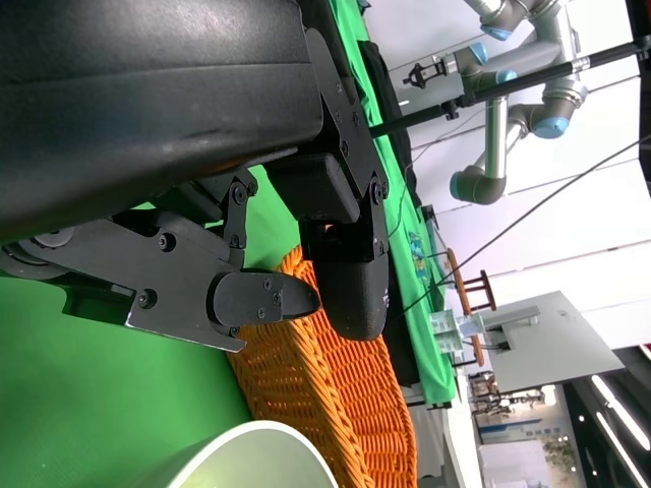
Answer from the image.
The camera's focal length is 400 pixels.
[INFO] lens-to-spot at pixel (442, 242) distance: 5.9 feet.
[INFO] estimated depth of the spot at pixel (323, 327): 1.5 feet.
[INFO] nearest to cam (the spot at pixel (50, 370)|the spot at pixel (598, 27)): The spot at pixel (50, 370).
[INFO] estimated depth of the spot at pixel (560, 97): 4.7 feet.
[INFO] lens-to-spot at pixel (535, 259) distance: 6.0 feet.
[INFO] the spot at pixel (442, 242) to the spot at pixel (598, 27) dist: 3.3 feet.
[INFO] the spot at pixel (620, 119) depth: 5.3 feet.
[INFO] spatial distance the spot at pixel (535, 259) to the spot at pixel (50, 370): 6.4 feet.
